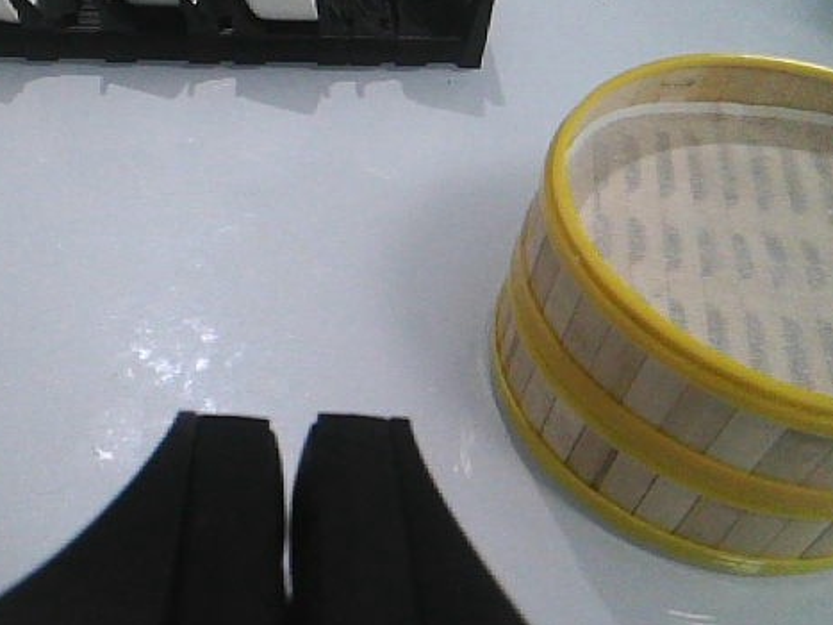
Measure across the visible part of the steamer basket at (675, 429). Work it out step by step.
Physical size ≈ 22.4 cm
Edge pixels: (676, 58), (676, 554)
Size in the image = 554 - 58 = 496 px
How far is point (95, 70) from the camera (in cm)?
64.1
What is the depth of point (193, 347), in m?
0.477
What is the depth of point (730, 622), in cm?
38.5
